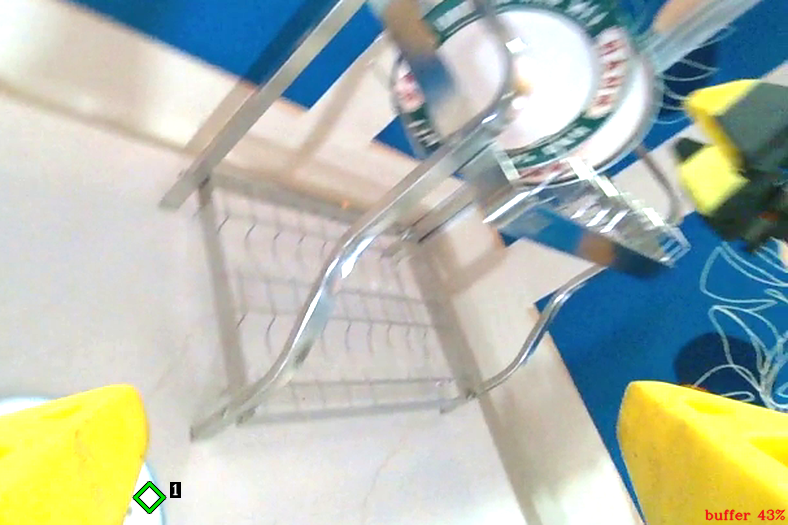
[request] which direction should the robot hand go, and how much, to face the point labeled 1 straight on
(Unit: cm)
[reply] Left by 17.9 centimetres, down by 29.7 centimetres
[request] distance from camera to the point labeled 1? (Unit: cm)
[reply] 39.8 centimetres
